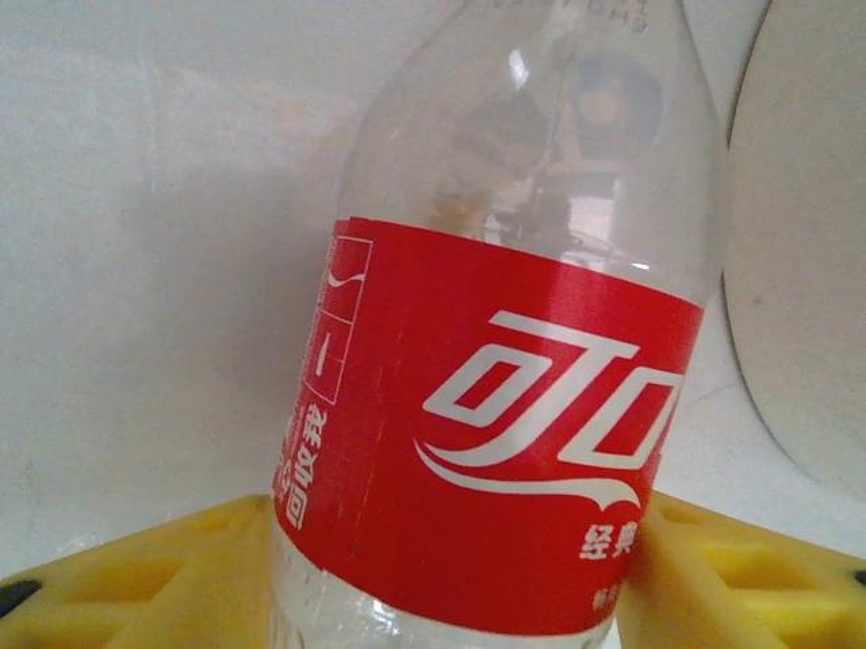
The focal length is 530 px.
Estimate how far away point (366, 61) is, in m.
0.105
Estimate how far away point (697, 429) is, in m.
0.151
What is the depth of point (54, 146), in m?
0.090
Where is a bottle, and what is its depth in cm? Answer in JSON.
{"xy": [524, 264], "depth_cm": 6.2}
